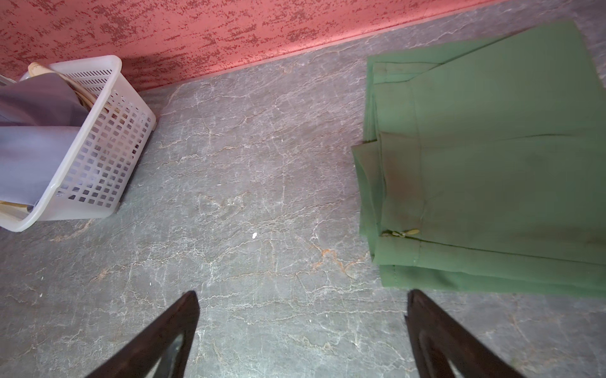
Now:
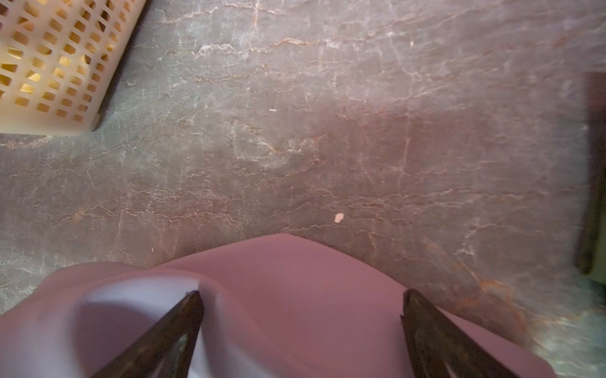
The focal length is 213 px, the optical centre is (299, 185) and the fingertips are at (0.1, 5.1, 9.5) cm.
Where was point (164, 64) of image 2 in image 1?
[160, 170]
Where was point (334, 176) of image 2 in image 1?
[251, 213]
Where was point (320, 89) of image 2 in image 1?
[242, 169]
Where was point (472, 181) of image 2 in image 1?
[313, 200]
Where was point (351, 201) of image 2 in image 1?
[260, 224]
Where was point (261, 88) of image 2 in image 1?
[213, 174]
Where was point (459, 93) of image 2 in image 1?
[304, 159]
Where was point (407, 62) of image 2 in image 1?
[281, 149]
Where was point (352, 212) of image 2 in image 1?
[260, 230]
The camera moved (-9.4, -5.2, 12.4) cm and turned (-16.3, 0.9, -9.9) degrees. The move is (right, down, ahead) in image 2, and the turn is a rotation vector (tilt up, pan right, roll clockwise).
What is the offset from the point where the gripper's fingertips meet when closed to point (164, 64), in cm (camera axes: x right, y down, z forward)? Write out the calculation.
Match in image 1: (160, 170)
Lens distortion: small, but non-square pixels can throw off triangulation
Depth: about 21.9 cm
Right of the camera: about -13.9 cm
Down from the camera: about -11.6 cm
Offset = (right, down, depth) - fingertips = (-13.9, -11.6, 21.9) - (0.1, 5.1, 9.5) = (-14.0, -16.7, 12.4) cm
Is that point where the fingertips would close? no
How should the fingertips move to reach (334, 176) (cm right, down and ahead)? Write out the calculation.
Match in image 1: (251, 213)
Lens distortion: small
Corrected for the turn = (251, 213) rotated by (16.3, -0.9, 9.9) degrees = (248, 143)
Disparity in x = 248 - 334 = -86 px
Pixels from centre = 248 - 299 = -51 px
Depth = (focal length * move right - pixels from centre * move ahead) / disparity = (213 * (-9.4) - (-51) * 12.4) / (-86) = (-2002.2 - (-632.4)) / (-86) = -1369.8 / (-86) = 15.9 cm
Right of the camera = (x - centre x) * depth / focal length = (334 - 299) * 15.9 / 213 = 2.6 cm
Down from the camera = (y - centre y) * depth / focal length = (176 - 185) * 15.9 / 213 = -0.7 cm
Offset = (right, down, depth) - fingertips = (2.6, -0.7, 15.9) - (0.1, 5.1, 9.5) = (2.5, -5.8, 6.4) cm
Is that point where the fingertips would close? no
